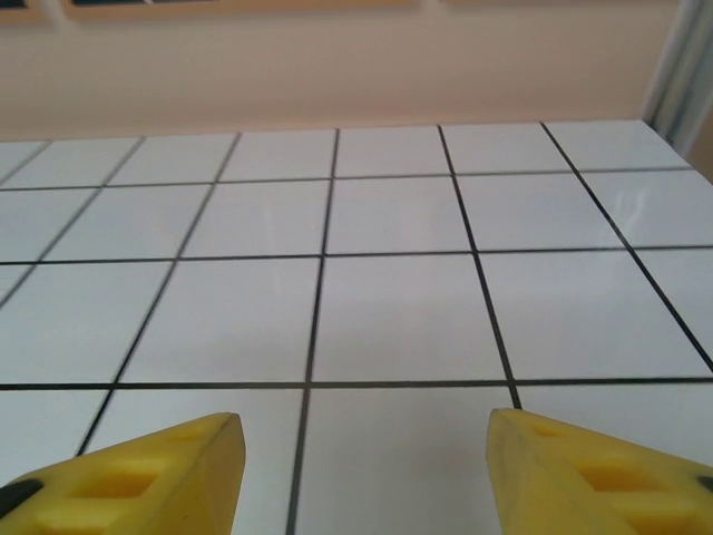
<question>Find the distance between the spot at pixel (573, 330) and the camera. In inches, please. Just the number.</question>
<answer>9.4</answer>
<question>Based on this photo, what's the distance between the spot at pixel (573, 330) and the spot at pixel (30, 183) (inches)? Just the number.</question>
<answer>17.7</answer>
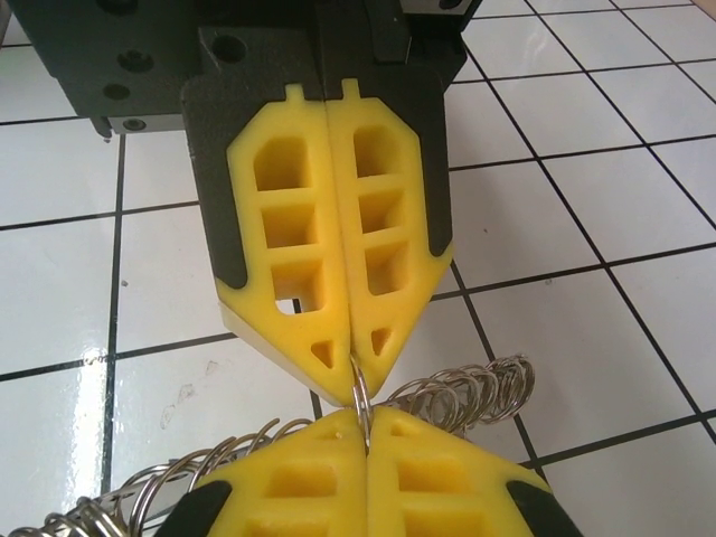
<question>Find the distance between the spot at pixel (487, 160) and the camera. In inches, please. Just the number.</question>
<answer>13.1</answer>
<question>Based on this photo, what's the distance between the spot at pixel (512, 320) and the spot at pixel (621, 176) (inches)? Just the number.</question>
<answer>6.6</answer>
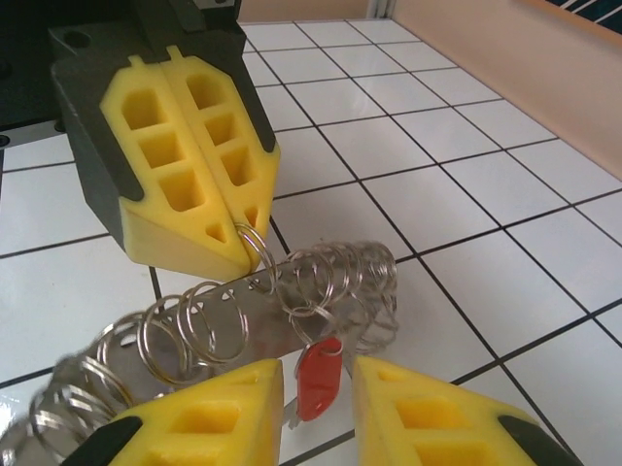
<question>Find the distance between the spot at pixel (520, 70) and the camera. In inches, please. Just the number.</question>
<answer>21.7</answer>
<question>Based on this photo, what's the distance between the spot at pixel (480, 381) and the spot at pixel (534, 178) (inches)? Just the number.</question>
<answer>10.4</answer>
